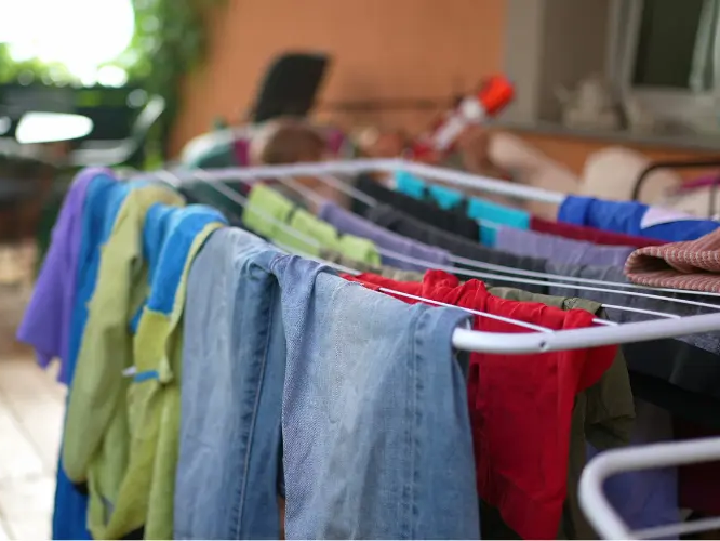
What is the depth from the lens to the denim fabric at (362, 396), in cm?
106.1
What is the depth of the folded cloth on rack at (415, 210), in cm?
199.5
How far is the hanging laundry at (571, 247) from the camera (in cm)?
167.9
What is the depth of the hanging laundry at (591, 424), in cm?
119.0
